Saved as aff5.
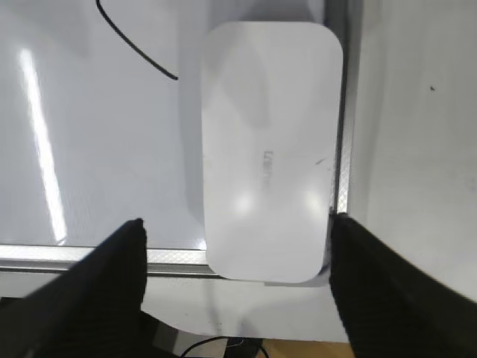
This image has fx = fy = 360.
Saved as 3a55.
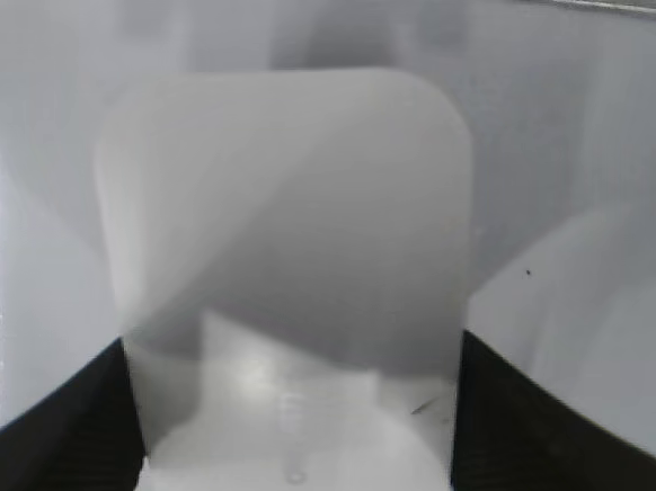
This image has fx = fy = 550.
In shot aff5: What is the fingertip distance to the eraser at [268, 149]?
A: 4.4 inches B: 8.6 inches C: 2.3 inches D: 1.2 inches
C
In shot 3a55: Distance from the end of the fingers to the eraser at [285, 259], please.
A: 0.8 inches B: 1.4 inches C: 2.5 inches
B
